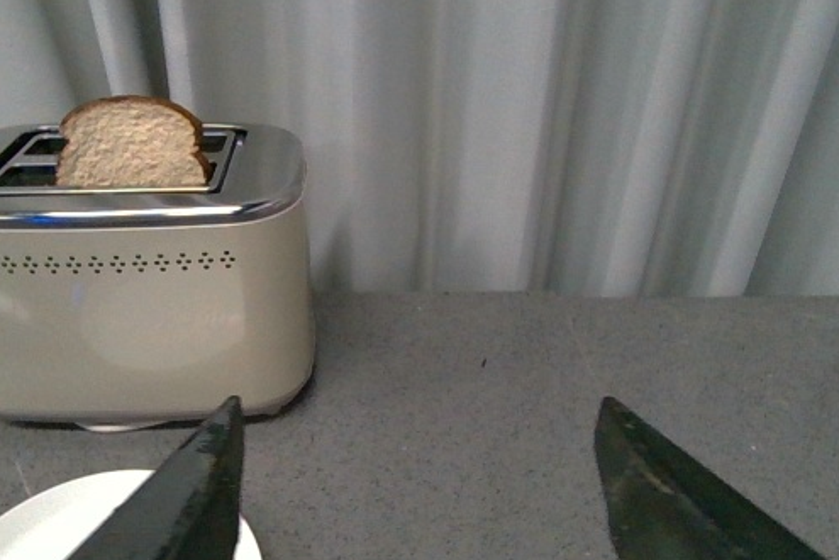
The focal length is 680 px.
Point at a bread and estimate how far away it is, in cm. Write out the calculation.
Pixel: (134, 145)
Edge pixels: (63, 140), (201, 146)
Size in the image = sqrt((201 - 63)^2 + (146 - 140)^2) = 138 px
Actual size ≈ 9.0 cm
Distance from the camera = focal length * actual size / size in the image = 680 * 9.0 / 138 = 44.3 cm
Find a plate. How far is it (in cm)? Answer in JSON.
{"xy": [22, 547], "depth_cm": 40.7}
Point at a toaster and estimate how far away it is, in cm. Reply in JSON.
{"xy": [116, 272], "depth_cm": 41.7}
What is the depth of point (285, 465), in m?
0.469
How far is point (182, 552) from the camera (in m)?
0.071
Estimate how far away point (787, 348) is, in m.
0.577
